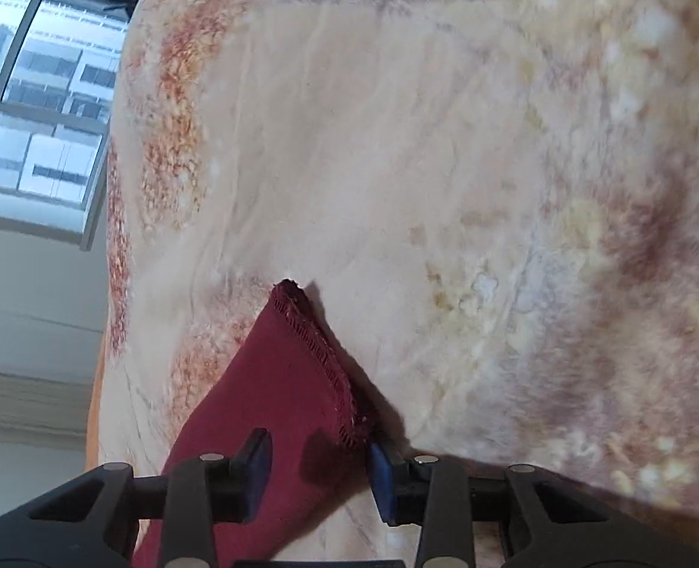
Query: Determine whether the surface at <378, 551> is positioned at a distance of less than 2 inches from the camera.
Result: nope
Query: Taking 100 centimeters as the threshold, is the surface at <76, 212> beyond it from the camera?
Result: yep
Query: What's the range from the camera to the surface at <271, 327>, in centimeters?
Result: about 16.9 centimeters
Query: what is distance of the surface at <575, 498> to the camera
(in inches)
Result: about 2.9 inches
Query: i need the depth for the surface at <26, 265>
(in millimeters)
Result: about 1967 millimeters
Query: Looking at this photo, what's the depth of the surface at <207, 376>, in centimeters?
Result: about 22.8 centimeters
